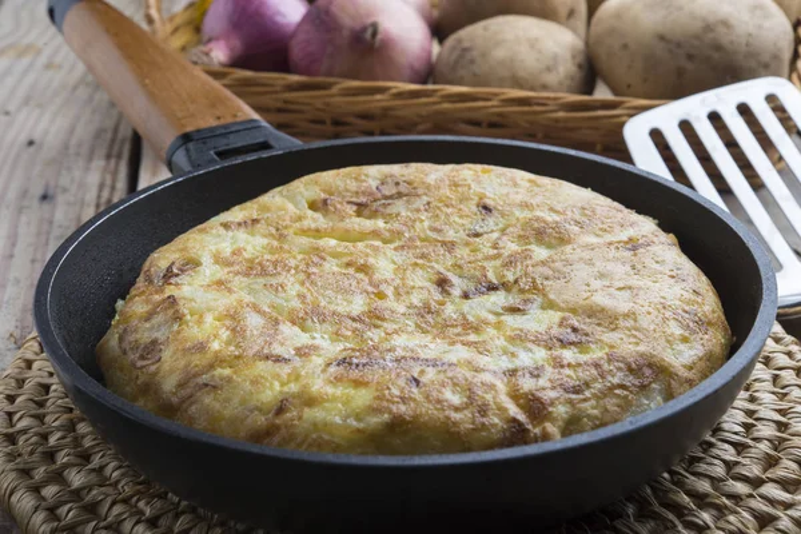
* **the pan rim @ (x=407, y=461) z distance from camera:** 413 mm
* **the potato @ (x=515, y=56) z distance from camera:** 777 mm
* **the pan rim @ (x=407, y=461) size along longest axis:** 221 mm
